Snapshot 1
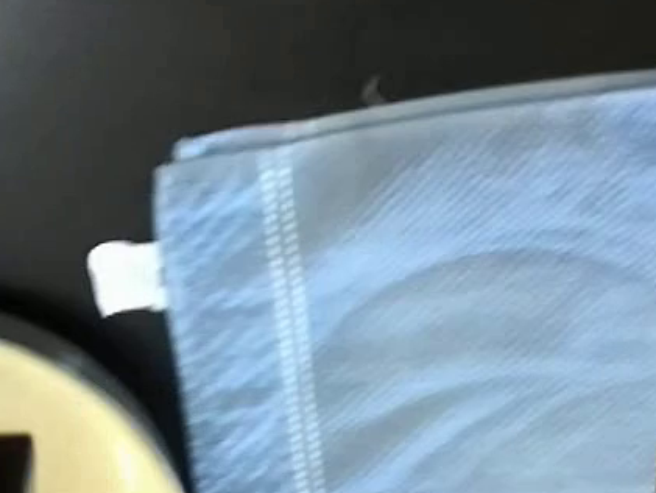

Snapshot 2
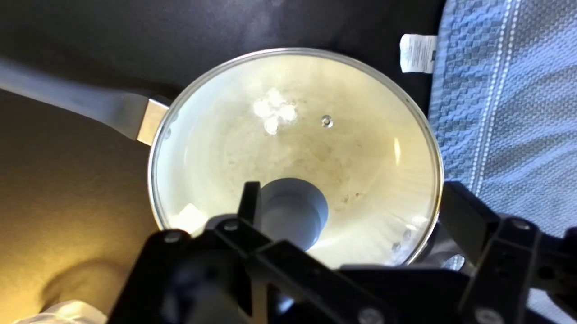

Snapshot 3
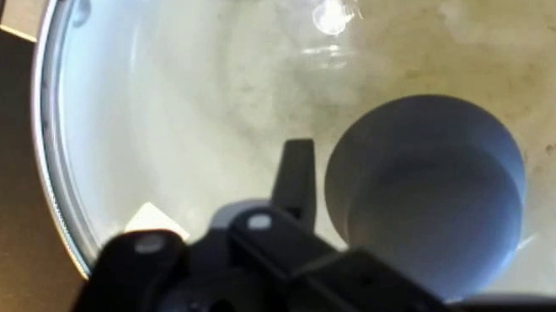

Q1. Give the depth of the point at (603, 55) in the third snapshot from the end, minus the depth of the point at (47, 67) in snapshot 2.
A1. 9.4 inches.

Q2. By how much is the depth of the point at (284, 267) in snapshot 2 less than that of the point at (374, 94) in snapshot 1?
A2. 18.8 inches.

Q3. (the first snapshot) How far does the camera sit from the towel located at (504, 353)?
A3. 23.8 inches.

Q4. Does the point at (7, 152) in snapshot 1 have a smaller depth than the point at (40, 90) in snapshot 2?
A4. No.

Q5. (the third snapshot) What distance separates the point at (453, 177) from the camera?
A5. 6.6 inches.

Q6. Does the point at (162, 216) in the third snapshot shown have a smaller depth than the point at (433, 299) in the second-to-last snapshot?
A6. No.

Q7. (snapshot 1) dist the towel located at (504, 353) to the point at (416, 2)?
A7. 7.1 inches.

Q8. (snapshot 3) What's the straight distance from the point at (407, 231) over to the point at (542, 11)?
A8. 5.7 inches.

